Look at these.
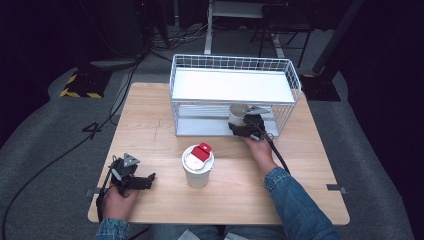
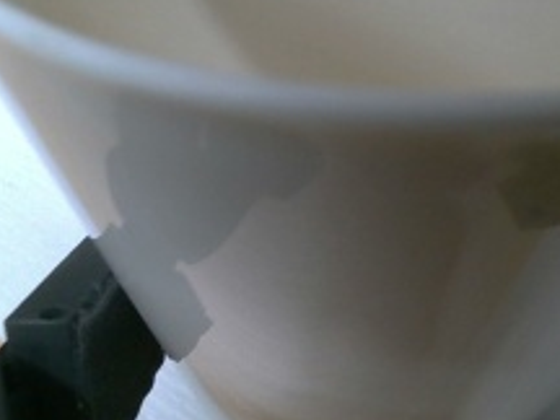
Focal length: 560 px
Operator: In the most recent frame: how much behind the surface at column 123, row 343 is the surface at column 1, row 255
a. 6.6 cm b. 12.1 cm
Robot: a
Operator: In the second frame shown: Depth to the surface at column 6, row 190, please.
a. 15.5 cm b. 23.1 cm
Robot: a
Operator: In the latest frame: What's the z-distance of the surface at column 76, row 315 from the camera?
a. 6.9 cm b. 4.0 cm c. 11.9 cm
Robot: a
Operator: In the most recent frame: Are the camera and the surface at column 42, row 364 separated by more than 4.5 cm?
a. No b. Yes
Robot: b
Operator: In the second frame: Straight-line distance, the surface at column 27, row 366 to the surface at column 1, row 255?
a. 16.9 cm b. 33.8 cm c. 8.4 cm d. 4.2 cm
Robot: c
